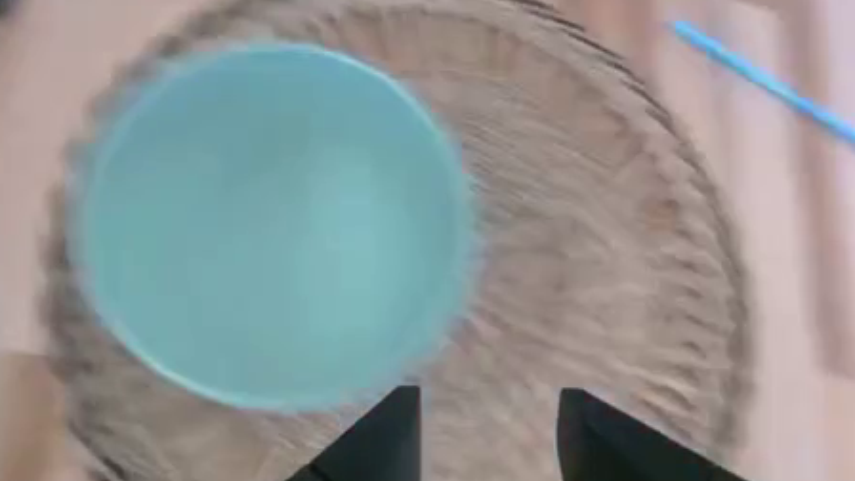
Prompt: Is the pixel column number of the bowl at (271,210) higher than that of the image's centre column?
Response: no

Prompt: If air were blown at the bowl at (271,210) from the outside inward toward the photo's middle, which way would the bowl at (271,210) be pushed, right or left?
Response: right

